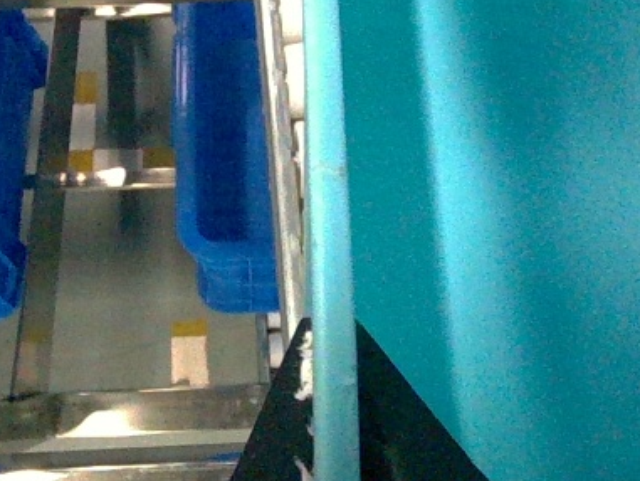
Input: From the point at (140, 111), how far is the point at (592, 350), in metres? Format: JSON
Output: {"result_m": 0.784}
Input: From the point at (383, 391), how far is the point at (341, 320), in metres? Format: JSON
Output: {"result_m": 0.010}
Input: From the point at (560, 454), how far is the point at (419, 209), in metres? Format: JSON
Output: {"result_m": 0.065}
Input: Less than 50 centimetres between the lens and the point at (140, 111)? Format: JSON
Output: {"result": false}
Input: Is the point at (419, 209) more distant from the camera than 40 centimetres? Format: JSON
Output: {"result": false}
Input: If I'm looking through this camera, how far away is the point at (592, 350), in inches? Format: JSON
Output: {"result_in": 6.8}
